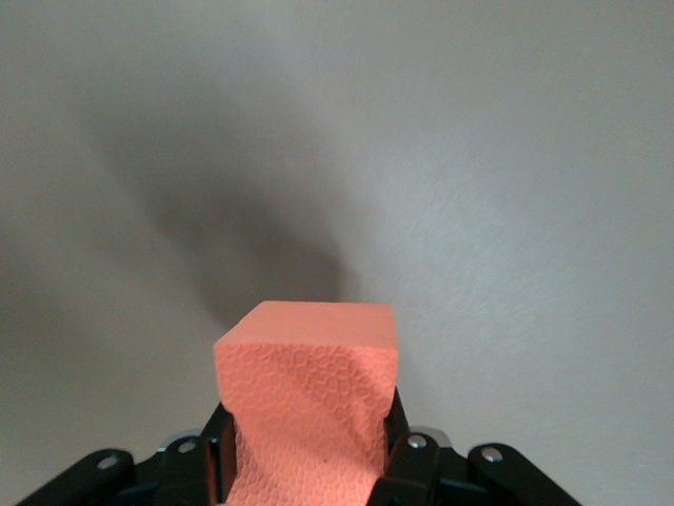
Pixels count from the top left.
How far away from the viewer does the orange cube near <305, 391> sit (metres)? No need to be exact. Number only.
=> 0.13
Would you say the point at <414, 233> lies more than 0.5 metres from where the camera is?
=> Nope
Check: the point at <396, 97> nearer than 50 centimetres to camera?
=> Yep
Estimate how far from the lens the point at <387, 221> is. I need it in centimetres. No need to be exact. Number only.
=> 24
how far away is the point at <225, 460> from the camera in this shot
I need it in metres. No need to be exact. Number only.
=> 0.12
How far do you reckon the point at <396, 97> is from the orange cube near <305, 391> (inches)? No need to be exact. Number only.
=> 7
